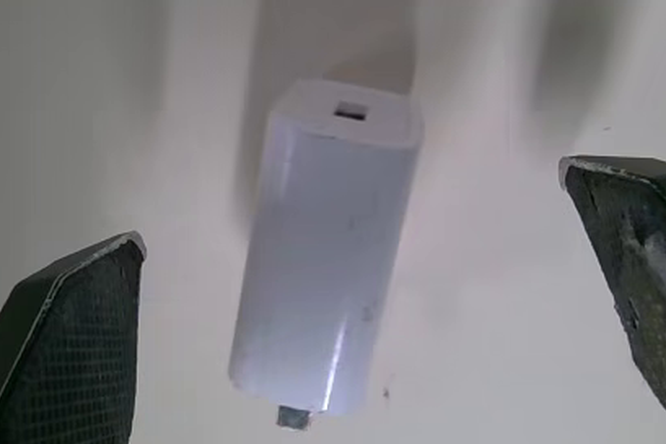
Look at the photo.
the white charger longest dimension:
0.052 metres.
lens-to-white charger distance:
0.097 metres.
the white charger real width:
0.022 metres.
